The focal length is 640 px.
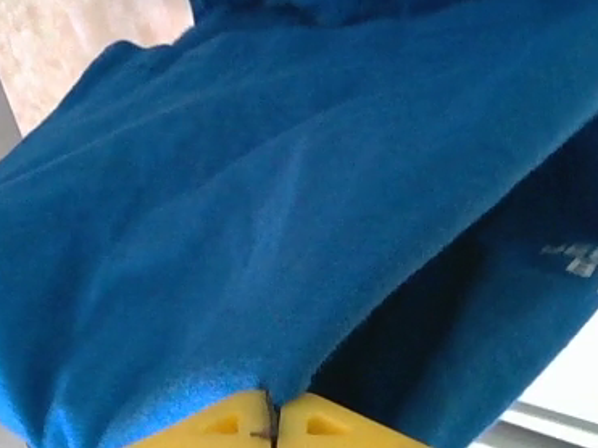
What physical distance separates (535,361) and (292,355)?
10.9 centimetres

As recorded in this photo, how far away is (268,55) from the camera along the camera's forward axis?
0.250 meters

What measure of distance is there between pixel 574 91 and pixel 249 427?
4.53 inches

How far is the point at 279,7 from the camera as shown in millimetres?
279

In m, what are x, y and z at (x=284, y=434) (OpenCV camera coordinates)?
(-0.002, 0.026, 0.079)

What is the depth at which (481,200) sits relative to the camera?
0.124 meters

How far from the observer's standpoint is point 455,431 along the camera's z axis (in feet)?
0.525

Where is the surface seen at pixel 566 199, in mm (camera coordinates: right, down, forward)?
(88, -8, 212)

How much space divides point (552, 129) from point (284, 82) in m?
0.102

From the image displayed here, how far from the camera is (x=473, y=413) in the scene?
16.4cm

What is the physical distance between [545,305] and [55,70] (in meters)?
0.496

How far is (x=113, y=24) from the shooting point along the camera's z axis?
1.466ft

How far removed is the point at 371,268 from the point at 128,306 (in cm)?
8.5

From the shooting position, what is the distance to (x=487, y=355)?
174 mm

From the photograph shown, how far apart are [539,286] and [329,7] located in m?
0.137

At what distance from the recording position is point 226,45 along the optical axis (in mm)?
270

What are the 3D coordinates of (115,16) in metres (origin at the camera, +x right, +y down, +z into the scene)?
(-0.132, -0.148, 0.441)

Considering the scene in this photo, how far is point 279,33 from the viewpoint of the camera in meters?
0.265
